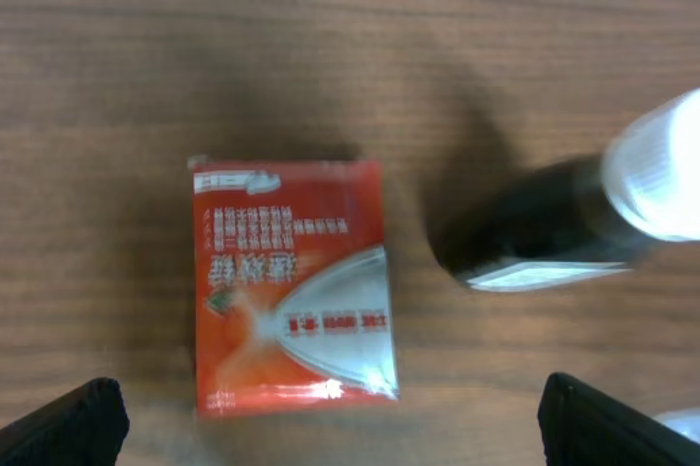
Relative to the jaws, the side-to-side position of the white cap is 80 mm right.
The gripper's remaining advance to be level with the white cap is 25 mm.
